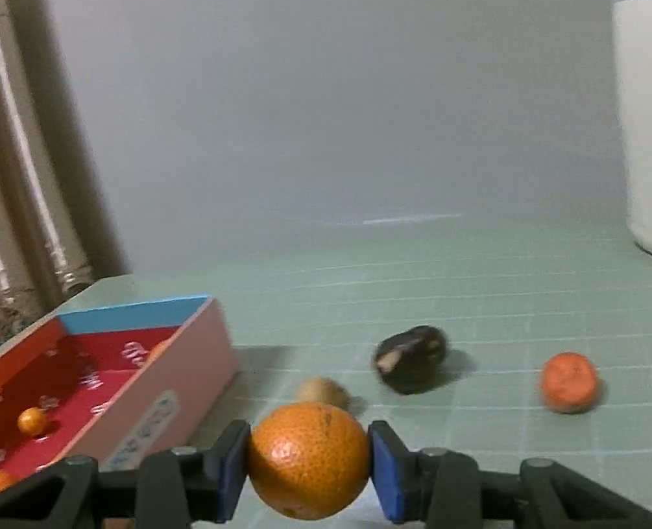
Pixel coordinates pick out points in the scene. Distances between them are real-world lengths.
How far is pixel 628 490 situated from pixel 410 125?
1.380ft

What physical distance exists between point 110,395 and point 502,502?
0.323m

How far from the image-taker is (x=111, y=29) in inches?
23.78

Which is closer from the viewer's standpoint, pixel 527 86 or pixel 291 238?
pixel 527 86

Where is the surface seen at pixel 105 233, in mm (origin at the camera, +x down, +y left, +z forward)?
(-58, 369, 755)

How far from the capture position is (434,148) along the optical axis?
1.628 feet

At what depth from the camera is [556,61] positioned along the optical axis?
1.344 ft

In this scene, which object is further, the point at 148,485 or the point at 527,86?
the point at 527,86

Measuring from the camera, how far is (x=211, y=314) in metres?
0.305

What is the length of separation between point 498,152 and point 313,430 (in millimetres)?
431

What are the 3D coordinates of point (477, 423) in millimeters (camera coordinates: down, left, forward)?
(78, -76, 224)

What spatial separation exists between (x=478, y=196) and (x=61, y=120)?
26.04 inches

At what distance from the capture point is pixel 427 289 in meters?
0.391

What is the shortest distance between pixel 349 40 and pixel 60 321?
1.323 ft

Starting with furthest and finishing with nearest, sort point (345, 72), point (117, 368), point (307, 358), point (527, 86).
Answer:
point (345, 72) → point (527, 86) → point (117, 368) → point (307, 358)

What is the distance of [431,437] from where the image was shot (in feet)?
0.734

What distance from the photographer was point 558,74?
414 mm

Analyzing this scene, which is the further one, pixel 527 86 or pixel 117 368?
pixel 527 86

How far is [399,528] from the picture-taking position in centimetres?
17.4

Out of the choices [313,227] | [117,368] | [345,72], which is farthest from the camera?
[313,227]

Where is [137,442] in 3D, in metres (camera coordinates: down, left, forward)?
(0.088, 0.095, 0.219)

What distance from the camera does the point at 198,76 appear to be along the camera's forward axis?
0.580 m

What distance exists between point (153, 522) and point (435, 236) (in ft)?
1.562
